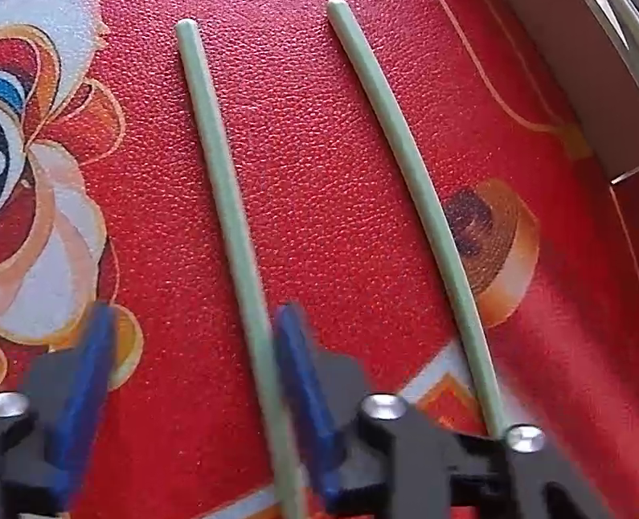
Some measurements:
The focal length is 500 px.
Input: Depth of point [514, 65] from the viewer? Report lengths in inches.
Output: 6.9 in
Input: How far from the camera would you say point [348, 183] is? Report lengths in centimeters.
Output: 14.8 cm
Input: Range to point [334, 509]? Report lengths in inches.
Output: 2.9 in
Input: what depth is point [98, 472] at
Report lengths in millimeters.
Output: 116 mm
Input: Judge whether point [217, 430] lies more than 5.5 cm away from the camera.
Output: Yes
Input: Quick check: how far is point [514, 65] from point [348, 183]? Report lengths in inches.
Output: 3.6 in
